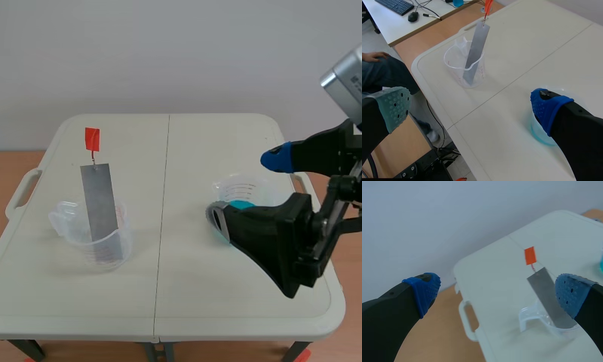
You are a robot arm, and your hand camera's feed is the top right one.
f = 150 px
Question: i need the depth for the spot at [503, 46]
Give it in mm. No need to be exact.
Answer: 445 millimeters

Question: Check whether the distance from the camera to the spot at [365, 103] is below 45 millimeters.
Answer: No

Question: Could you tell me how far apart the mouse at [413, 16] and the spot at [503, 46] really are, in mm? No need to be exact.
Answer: 774 millimeters

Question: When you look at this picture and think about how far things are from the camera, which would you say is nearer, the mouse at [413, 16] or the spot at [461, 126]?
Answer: The spot at [461, 126]

